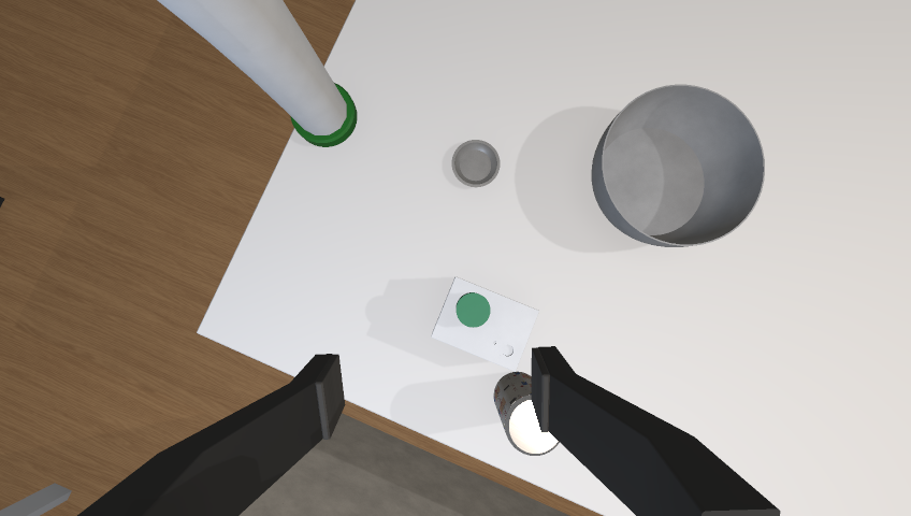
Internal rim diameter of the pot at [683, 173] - 199 mm
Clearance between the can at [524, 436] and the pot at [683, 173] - 224 mm
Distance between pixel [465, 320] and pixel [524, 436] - 140 mm
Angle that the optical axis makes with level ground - 86 deg
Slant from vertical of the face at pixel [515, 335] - 90 deg
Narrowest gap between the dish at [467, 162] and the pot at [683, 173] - 124 mm
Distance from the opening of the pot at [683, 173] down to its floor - 83 mm
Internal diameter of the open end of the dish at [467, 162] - 60 mm
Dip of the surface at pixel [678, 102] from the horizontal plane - 81 deg
